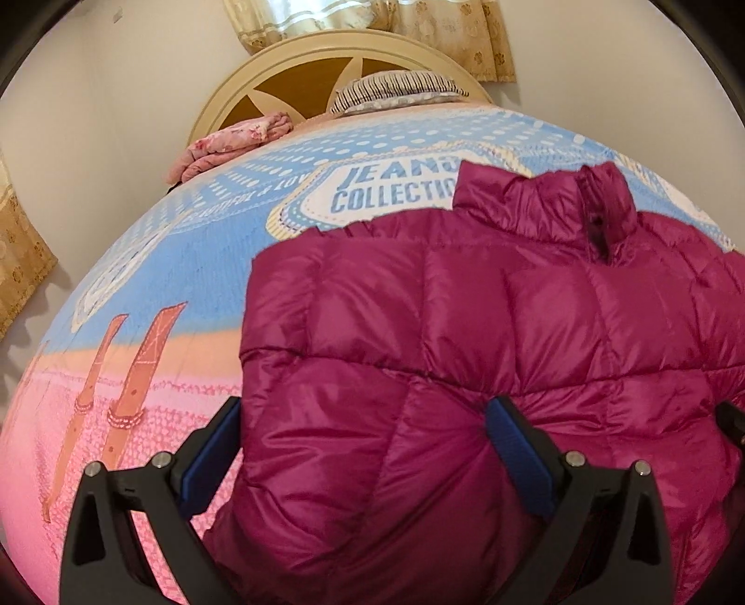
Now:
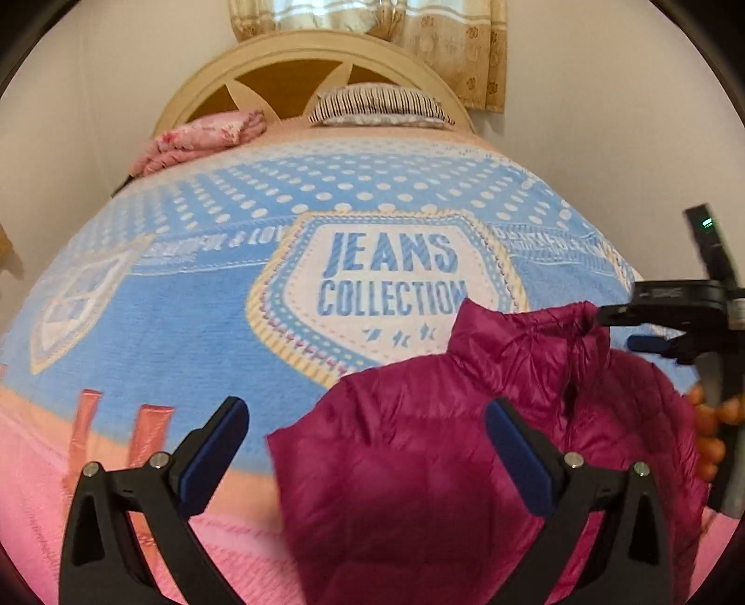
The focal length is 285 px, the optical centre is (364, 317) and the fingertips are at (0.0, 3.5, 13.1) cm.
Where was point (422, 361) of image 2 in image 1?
[423, 210]
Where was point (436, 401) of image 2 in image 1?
[437, 230]
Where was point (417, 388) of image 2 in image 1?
[416, 222]
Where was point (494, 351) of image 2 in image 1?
[497, 192]
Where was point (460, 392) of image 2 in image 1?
[465, 225]
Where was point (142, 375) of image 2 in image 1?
[167, 292]
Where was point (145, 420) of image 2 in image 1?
[160, 319]
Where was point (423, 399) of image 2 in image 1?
[422, 228]
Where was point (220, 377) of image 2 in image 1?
[236, 271]
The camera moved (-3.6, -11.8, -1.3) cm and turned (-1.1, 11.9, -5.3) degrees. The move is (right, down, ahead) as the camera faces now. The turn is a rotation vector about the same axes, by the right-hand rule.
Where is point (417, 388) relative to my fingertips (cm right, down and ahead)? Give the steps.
Match in image 1: (416, 222)
Lens distortion: small
Corrected for the turn = (416, 222) rotated by (1.1, -11.9, 5.3) degrees = (365, 220)
Parallax in y = 220 - 388 = -168 px
Pixels from centre = 220 - 317 = -97 px
Depth = (focal length * move down - pixels from centre * move ahead) / parallax = (285 * (-11.8) - (-97) * (-1.3)) / (-168) = (-3363 - 126.1) / (-168) = -3489.1 / (-168) = 20.8 cm
Right of the camera ~ 4.0 cm
Down from the camera ~ 5.4 cm
Offset = (right, down, depth) - fingertips = (4.0, 5.4, 20.8) - (0.0, 3.5, 13.1) = (4.0, 1.9, 7.7) cm
If I closed now, would that point be between the fingertips? no
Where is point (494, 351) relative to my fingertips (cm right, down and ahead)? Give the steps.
Match in image 1: (497, 192)
Lens distortion: too large to triangulate
Estimated depth ~ 21.3 cm
Right of the camera ~ 10.5 cm
Down from the camera ~ 2.7 cm
Offset = (right, down, depth) - fingertips = (10.5, 2.7, 21.3) - (0.0, 3.5, 13.1) = (10.5, -0.8, 8.2) cm
If I closed now, would that point be between the fingertips? no
